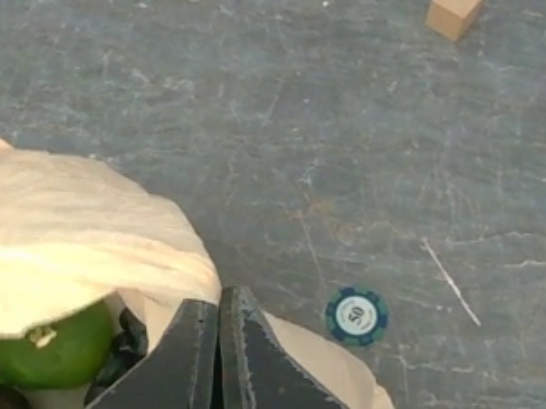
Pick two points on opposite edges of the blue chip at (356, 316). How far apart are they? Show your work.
True size ≈ 4.0 cm
Edge pixels: (326, 316), (387, 316)
Size in pixels = 387 − 326 = 61 px
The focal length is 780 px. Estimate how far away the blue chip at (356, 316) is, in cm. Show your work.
Depth = focal length × true size / size in pixels = 780 × 4.0 / 61 = 51.1 cm
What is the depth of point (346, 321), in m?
0.51
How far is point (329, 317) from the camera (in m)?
0.52
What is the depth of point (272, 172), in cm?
56.7
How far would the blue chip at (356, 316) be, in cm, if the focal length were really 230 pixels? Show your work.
Depth = focal length × true size / size in pixels = 230 × 4.0 / 61 = 15.1 cm
